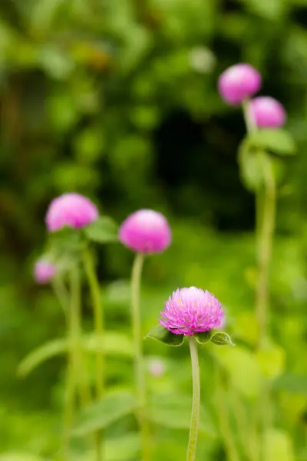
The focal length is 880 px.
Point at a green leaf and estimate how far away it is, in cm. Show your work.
Location: (87, 345)
Edge pixels: (21, 360), (129, 339)
Size in the image = sqrt((129 - 21)**2 + (360 - 339)**2) = 110 px
Real size ~ 5.7 cm
Distance from the camera = focal length * real size / size in the image = 880 * 5.7 / 110 = 45.6 cm
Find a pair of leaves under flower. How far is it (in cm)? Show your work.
Location: (179, 338)
Edge pixels: (146, 335), (232, 341)
Size in the image = sqrt((232 - 146)**2 + (341 - 335)**2) = 86 px
Real size ~ 3.0 cm
Distance from the camera = focal length * real size / size in the image = 880 * 3.0 / 86 = 30.7 cm
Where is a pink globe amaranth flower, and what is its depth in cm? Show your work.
Location: (191, 312)
Edge pixels: (160, 315), (222, 309)
Size in the image = sqrt((222 - 160)**2 + (315 - 309)**2) = 62 px
Real size ~ 2.1 cm
Distance from the camera = focal length * real size / size in the image = 880 * 2.1 / 62 = 29.8 cm
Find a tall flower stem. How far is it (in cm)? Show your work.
Location: (263, 230)
Edge pixels: (247, 101), (261, 345)
Size in the image = sqrt((261 - 247)**2 + (345 - 101)**2) = 244 px
Real size ~ 13.6 cm
Distance from the camera = focal length * real size / size in the image = 880 * 13.6 / 244 = 49.0 cm
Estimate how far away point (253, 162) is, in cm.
48.8
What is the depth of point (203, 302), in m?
0.296
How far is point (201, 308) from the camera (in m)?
0.294
